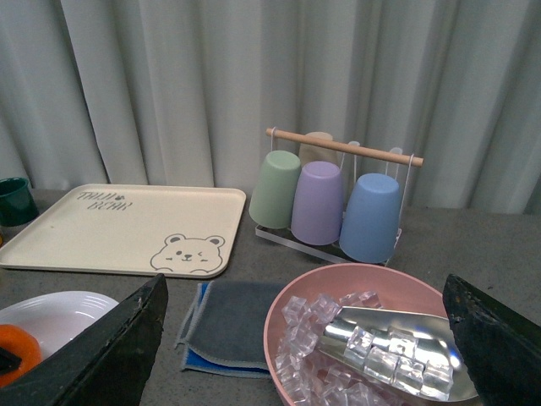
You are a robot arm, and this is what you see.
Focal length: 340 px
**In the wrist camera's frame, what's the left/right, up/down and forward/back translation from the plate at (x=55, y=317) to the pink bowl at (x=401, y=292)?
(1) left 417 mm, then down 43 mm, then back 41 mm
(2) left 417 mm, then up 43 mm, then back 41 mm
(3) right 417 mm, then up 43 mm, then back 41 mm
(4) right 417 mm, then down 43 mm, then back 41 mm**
(3)

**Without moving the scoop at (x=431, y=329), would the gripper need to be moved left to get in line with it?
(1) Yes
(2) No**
(2)

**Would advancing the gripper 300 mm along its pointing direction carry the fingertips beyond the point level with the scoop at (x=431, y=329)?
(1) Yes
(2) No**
(1)

